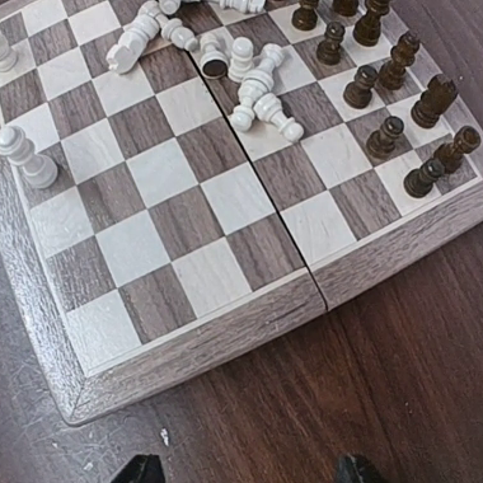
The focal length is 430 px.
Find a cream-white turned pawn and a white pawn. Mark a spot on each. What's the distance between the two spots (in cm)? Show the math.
Cream-white turned pawn: at (267, 108), depth ~ 21.3 cm
White pawn: at (38, 169), depth ~ 20.4 cm
Offset across the image ~ 12.2 cm
Depth offset = 21.3 - 20.4 = 0.9 cm
Distance = sqrt(offset across the image**2 + depth offset**2) = sqrt(12.2**2 + 0.9**2) = 12.2 cm
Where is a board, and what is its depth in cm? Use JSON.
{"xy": [186, 239], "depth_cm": 21.1}
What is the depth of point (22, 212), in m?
0.213
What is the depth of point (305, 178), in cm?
21.9
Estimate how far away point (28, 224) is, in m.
0.212
